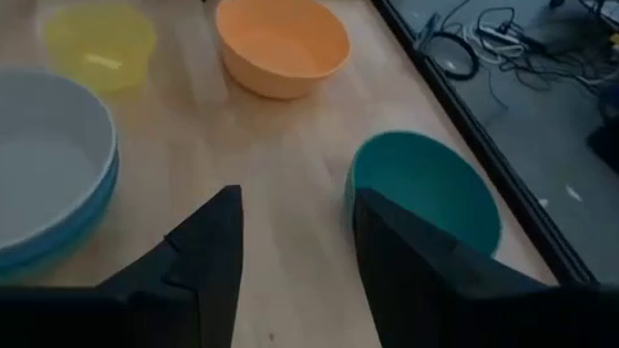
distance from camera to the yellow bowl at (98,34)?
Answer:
51 cm
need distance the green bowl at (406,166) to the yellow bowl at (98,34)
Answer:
40 cm
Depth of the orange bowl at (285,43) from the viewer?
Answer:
59 cm
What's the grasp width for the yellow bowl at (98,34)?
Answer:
12 cm
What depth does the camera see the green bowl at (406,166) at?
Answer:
45 cm
